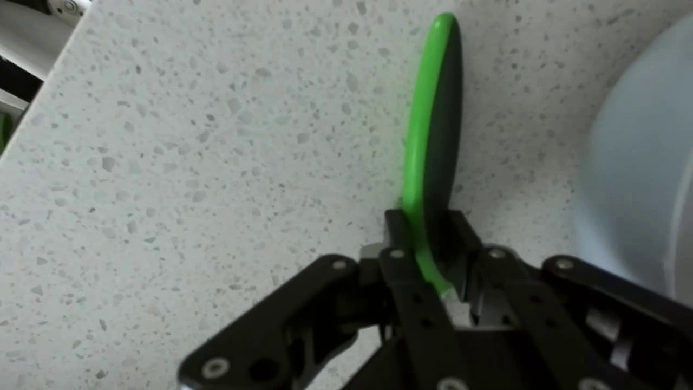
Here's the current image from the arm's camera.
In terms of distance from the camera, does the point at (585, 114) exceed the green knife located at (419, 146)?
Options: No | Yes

Yes

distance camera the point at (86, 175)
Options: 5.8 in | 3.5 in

5.8 in

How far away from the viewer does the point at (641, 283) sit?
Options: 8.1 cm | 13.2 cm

13.2 cm

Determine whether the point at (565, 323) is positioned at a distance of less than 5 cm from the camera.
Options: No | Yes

No

